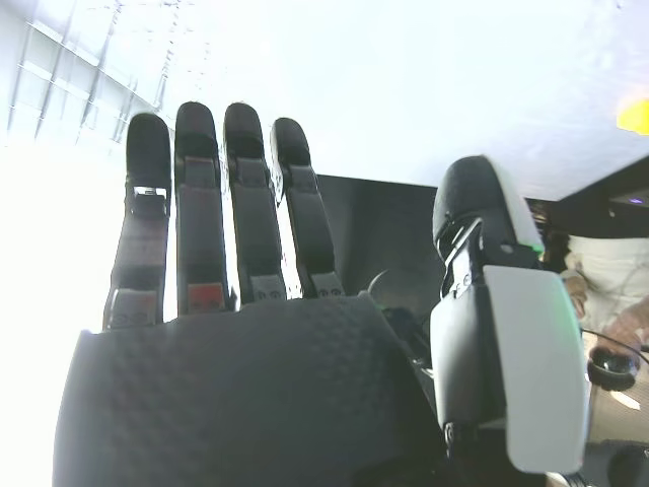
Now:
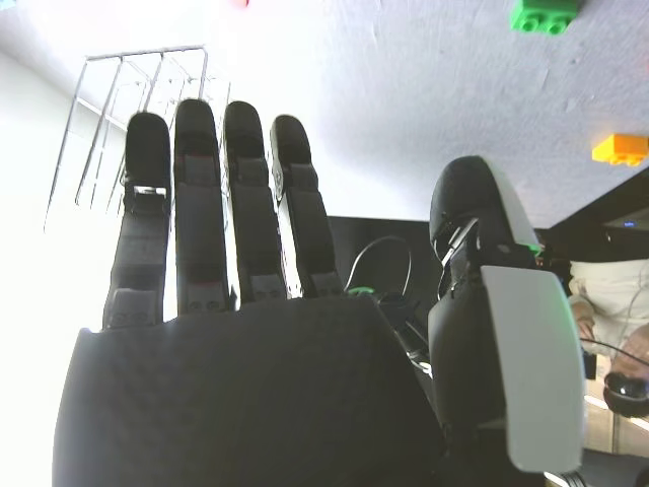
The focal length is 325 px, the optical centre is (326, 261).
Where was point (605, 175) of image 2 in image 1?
[629, 146]
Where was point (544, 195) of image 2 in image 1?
[558, 164]
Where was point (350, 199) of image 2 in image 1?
[349, 159]
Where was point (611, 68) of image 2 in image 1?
out of view
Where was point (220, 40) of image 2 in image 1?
out of view
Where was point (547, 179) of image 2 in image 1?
[564, 147]
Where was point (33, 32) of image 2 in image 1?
out of view
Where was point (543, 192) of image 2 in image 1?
[557, 161]
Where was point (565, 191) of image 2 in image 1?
[581, 161]
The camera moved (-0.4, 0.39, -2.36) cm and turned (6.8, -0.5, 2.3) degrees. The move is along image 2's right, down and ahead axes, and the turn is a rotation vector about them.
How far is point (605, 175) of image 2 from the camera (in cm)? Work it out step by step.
Same point in image 1: (629, 146)
Lens distortion: too large to triangulate
Estimated depth ≈ 35.2 cm
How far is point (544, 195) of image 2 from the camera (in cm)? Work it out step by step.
Same point in image 1: (558, 164)
Lens distortion: too large to triangulate
Estimated depth ≈ 42.1 cm
